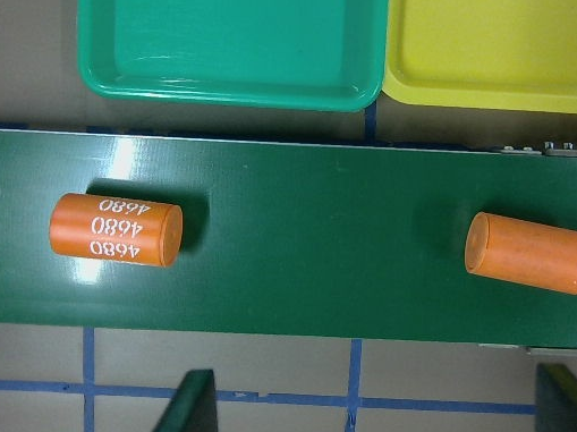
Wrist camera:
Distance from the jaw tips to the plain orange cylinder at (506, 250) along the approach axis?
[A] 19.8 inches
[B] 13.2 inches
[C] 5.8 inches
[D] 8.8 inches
D
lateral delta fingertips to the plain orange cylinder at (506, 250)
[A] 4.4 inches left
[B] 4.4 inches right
B
